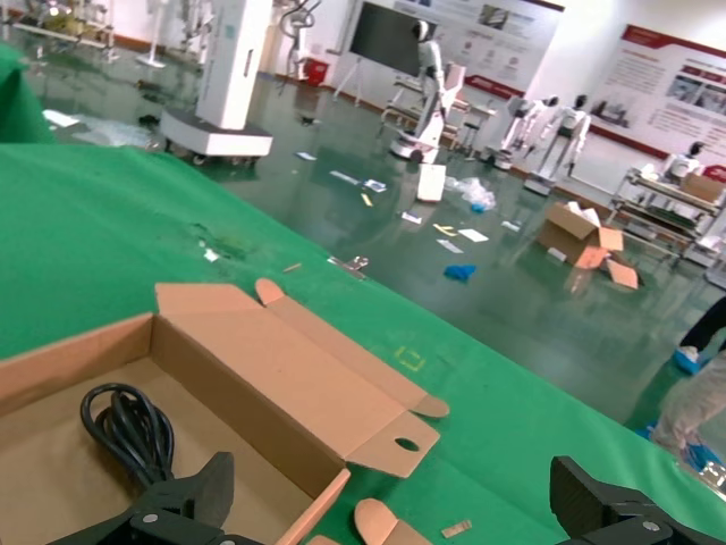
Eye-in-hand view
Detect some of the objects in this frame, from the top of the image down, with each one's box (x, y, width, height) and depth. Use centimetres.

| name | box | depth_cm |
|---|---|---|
| white humanoid robot | [160, 0, 112, 166] | 303.5 |
| white wall poster | [394, 0, 170, 99] | 596.0 |
| black display screen | [349, 2, 70, 74] | 603.3 |
| white humanoid robot | [390, 20, 75, 144] | 486.5 |
| white wall poster | [592, 26, 134, 139] | 539.5 |
| red bucket | [305, 58, 24, 28] | 644.1 |
| white humanoid robot | [525, 95, 66, 100] | 568.3 |
| white humanoid robot | [484, 97, 75, 73] | 594.3 |
| clear plastic bag | [73, 115, 79, 33] | 305.5 |
| white humanoid robot | [661, 142, 43, 43] | 533.9 |
| metal cart | [606, 168, 115, 94] | 540.8 |
| clear plastic bag | [462, 178, 34, 32] | 488.7 |
| open cardboard box | [537, 203, 87, 66] | 386.6 |
| open cardboard box | [0, 280, 448, 265] | 40.6 |
| coiled black cable | [81, 383, 94, 105] | 33.8 |

